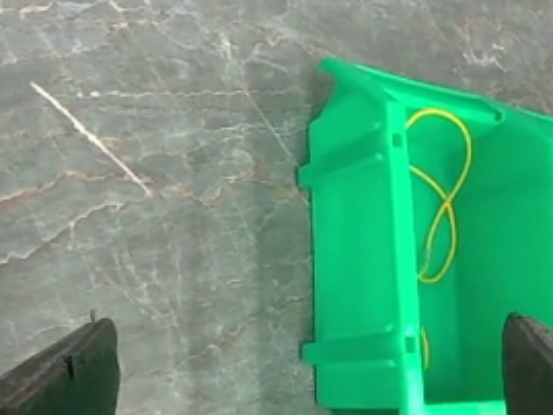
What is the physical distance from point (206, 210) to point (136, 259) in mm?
43

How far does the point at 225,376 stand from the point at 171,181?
0.306ft

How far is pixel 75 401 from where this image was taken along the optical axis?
124mm

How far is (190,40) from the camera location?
0.397m

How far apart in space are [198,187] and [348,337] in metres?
0.100

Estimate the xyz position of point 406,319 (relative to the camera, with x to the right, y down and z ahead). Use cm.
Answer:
(5.4, 4.6, 32.9)

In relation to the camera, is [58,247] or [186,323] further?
[186,323]

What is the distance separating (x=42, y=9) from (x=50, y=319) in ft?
0.442

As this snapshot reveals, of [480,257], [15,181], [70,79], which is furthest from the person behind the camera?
[480,257]

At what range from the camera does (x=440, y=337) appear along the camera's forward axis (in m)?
0.442

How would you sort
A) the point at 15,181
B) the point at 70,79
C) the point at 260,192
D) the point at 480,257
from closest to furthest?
the point at 15,181 < the point at 70,79 < the point at 260,192 < the point at 480,257

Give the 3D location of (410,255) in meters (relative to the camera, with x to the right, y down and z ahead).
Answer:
(0.057, 0.021, 0.338)

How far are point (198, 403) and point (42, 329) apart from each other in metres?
0.077

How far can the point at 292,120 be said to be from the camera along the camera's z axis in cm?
42.2

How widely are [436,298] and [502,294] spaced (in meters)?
0.039

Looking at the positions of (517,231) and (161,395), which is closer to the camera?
(161,395)

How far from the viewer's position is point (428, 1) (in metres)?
0.498

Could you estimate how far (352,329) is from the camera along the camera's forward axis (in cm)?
36.3

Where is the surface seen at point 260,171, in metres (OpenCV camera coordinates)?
(-0.008, -0.018, 0.404)

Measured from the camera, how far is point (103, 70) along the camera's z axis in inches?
14.49

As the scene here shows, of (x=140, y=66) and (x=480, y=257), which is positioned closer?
(x=140, y=66)

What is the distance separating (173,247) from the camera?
36.9 centimetres

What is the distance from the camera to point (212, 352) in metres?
0.370
